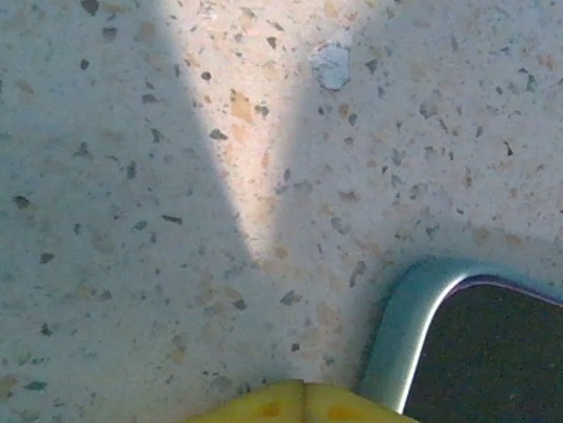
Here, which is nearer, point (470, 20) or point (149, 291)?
point (149, 291)

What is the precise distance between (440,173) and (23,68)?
7.3 cm

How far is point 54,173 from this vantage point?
0.08m

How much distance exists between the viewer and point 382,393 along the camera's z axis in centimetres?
9.2

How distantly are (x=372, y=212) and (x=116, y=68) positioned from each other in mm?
49

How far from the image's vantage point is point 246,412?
3.10 inches

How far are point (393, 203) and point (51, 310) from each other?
0.06m

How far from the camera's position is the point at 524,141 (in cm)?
11.4

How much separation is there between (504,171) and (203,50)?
0.215 ft

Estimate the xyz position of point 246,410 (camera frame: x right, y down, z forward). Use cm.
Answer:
(-0.5, 2.9, 7.9)

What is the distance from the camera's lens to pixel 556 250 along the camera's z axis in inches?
4.67

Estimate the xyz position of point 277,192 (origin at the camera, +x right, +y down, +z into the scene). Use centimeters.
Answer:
(-0.1, -0.3, 9.3)

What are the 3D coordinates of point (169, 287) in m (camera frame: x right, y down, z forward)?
(-0.017, 0.012, 0.086)

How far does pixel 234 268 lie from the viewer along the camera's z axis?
3.55 inches

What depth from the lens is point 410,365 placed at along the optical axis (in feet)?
0.30

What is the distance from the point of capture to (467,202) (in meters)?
0.11

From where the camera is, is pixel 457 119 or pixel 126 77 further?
pixel 457 119

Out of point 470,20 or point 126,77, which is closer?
point 126,77

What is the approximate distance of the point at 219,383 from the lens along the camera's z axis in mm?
90

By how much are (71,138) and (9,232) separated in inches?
0.62

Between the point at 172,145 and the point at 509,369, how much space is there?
73 mm
